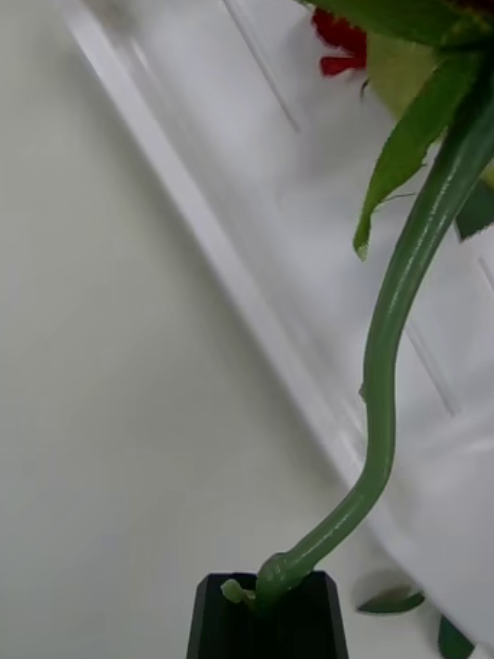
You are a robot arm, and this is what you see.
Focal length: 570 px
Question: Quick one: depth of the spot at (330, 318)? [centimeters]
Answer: 30.3 cm.

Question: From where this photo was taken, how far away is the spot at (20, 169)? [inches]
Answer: 11.8 in.

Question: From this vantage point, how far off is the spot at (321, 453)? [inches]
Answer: 13.2 in.

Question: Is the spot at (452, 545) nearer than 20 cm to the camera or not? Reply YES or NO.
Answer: NO.

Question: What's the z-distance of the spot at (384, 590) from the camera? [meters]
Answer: 0.357 m.

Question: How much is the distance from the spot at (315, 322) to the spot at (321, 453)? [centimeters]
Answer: 8.3 cm.

